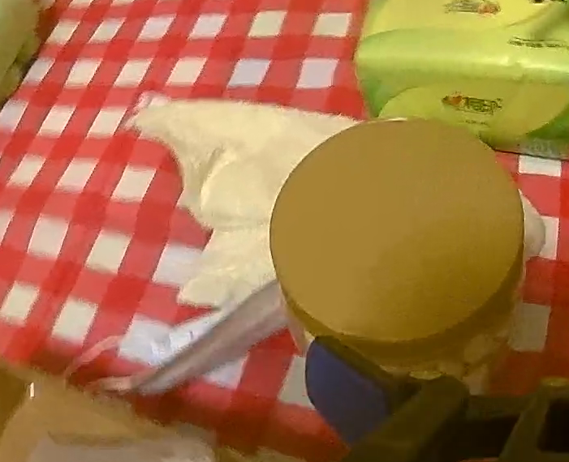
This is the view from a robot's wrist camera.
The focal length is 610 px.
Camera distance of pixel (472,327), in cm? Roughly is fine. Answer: 19 cm.
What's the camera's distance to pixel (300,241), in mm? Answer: 212 mm.
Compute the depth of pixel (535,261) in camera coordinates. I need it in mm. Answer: 322 mm.
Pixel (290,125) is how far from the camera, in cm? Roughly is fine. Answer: 39 cm.
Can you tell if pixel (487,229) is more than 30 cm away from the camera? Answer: No.
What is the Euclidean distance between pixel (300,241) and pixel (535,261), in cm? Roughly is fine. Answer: 18 cm.
